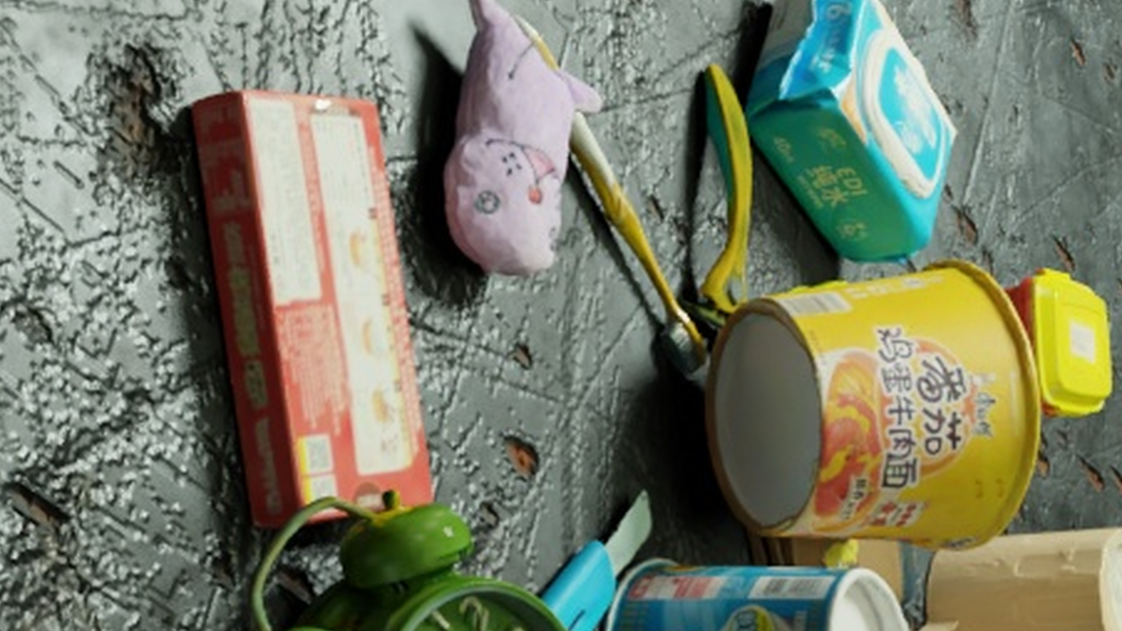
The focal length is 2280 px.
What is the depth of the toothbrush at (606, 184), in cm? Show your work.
Edges: (533, 27), (701, 378)
Real size parallel to the image plane ~ 17.1 cm
Size in the image = sqrt((701 - 533)**2 + (378 - 27)**2) = 389 px
Distance = focal length * real size / size in the image = 2280 * 17.1 / 389 = 100.2 cm
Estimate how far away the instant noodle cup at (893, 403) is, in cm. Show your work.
Edges: (704, 403), (1041, 403)
Real size parallel to the image plane ~ 15.6 cm
Size in the image = 1041 - 704 = 337 px
Distance = focal length * real size / size in the image = 2280 * 15.6 / 337 = 105.5 cm
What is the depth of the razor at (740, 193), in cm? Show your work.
Edges: (725, 70), (720, 328)
Real size parallel to the image plane ~ 12.2 cm
Size in the image = sqrt((725 - 720)**2 + (328 - 70)**2) = 258 px
Distance = focal length * real size / size in the image = 2280 * 12.2 / 258 = 107.8 cm
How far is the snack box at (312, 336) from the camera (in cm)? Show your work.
Edges: (281, 94), (342, 498)
Real size parallel to the image plane ~ 14.8 cm
Size in the image = sqrt((342 - 281)**2 + (498 - 94)**2) = 409 px
Distance = focal length * real size / size in the image = 2280 * 14.8 / 409 = 82.5 cm
